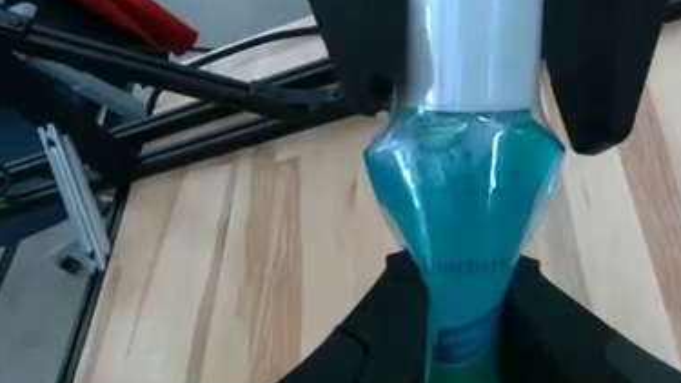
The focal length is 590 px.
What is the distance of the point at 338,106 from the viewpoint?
1.874 ft

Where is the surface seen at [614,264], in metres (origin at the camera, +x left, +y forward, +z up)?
(-0.185, 0.382, -0.049)

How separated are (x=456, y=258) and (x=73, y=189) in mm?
602

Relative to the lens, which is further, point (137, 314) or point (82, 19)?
point (82, 19)

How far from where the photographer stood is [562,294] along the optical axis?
84mm

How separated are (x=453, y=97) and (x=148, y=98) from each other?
0.703m

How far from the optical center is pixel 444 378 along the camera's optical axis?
89 millimetres

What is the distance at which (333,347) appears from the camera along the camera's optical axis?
7.2 cm

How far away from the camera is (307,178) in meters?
0.559

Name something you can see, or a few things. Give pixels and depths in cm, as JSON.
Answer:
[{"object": "white cap", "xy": [474, 42], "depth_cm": 8.1}]

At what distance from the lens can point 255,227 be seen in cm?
55.6

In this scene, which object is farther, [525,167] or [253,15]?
[253,15]

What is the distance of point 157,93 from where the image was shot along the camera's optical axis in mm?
731

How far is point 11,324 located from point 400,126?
2.106 meters

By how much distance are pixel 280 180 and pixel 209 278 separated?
0.110 meters

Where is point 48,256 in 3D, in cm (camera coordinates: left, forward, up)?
(93.6, 201.1, -21.0)

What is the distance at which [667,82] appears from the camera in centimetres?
43.6

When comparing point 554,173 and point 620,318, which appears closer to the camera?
point 554,173
